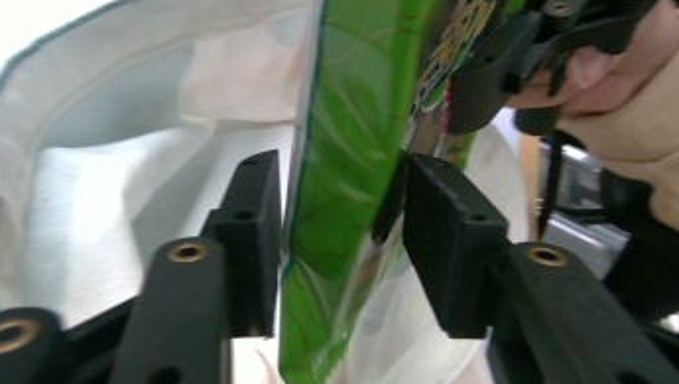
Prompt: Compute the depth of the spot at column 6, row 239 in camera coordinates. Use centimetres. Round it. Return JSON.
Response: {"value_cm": 11}

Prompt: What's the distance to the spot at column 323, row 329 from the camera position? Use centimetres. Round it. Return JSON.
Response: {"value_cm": 11}

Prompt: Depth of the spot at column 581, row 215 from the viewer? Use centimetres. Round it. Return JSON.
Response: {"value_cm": 130}

